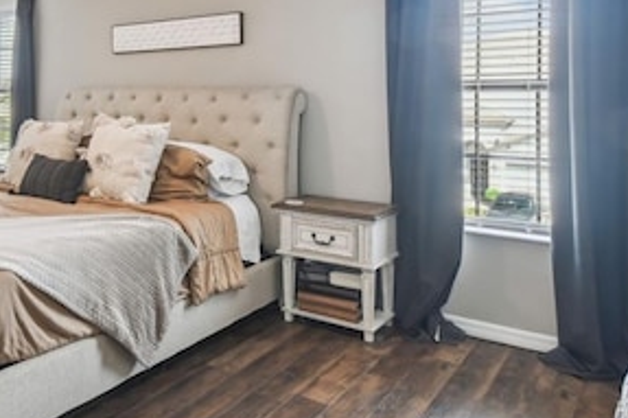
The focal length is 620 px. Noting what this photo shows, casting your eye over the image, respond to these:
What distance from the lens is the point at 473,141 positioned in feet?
12.1

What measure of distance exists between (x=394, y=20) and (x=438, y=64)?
35 cm

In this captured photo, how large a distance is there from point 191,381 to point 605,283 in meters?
1.98

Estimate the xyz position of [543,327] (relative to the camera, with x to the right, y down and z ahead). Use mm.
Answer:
(1113, 563, 3683)

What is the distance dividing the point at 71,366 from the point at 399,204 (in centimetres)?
207

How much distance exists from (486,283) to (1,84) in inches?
175

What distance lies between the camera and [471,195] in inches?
149

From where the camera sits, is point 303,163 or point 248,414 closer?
point 248,414

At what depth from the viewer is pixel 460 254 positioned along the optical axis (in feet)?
12.0

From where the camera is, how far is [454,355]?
3.55 meters

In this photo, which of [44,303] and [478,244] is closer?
[44,303]

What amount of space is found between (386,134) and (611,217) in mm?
1150

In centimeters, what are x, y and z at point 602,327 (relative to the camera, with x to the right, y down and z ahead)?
(128, 50, 340)

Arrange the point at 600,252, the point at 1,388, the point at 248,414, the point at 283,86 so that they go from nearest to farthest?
the point at 1,388 → the point at 248,414 → the point at 600,252 → the point at 283,86

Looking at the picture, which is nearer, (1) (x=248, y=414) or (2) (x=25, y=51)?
(1) (x=248, y=414)

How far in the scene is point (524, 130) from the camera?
11.8 feet

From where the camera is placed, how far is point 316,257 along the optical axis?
3.65 m

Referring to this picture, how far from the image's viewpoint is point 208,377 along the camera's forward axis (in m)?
3.05

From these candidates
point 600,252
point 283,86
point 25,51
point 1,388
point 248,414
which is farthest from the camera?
point 25,51

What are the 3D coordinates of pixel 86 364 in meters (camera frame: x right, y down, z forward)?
(-0.90, 0.61, 2.43)

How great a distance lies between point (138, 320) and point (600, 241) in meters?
2.18

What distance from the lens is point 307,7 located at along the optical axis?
3.90m

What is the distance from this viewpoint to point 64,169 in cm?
346
